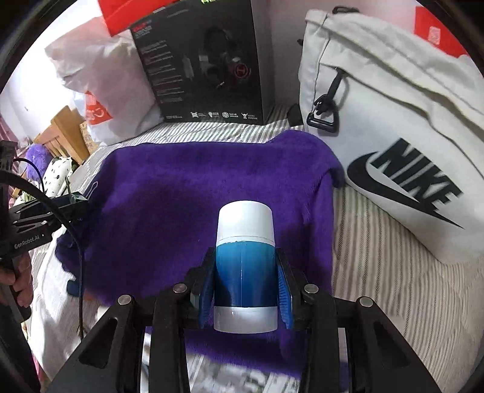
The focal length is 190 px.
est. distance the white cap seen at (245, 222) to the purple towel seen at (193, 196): 5 in
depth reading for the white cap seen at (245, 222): 4 in
